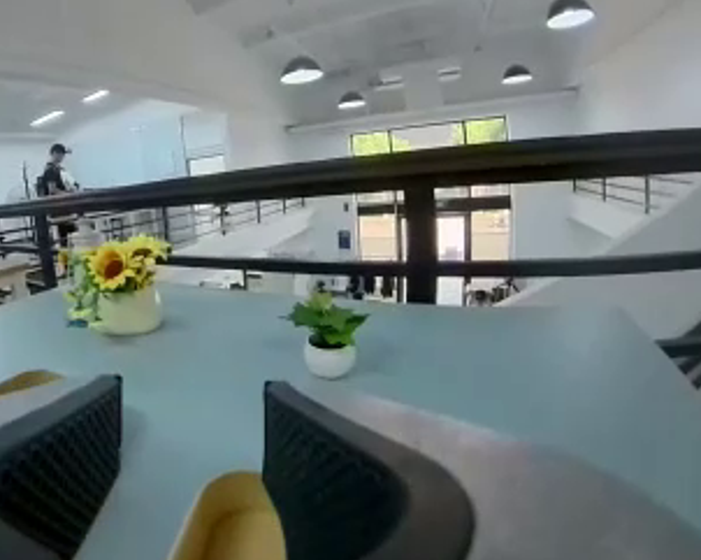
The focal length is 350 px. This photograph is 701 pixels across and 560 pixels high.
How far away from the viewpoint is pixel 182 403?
373mm

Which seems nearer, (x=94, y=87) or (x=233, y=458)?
(x=233, y=458)

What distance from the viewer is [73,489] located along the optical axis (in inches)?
2.46

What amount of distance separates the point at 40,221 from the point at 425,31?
591.5 centimetres

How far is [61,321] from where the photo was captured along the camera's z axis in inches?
20.92

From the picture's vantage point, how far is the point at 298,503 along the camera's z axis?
0.295 feet

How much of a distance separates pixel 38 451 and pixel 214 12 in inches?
214.15

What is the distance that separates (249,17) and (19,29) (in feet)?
10.731

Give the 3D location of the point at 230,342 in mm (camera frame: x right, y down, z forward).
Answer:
(-175, 101, 526)

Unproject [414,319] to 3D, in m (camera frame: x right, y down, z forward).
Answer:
(0.104, 0.064, 0.621)

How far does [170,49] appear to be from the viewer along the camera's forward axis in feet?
11.199

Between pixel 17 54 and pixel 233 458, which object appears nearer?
pixel 233 458

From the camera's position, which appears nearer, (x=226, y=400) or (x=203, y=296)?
(x=226, y=400)

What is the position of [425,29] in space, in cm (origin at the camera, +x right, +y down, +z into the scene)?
(146.3, -368.0, 494.2)

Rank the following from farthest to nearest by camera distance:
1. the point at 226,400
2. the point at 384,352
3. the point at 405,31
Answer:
the point at 405,31 > the point at 384,352 > the point at 226,400

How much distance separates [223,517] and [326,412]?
211 mm

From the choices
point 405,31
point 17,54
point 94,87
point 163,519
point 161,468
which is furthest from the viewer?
point 405,31

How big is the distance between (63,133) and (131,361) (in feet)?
20.580

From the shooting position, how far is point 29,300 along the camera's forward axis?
2.001 ft

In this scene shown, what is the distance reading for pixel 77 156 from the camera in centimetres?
439.3

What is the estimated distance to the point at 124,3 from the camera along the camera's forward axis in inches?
102.45

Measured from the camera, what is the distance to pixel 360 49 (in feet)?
17.550

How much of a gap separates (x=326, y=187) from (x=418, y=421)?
69.4 cm
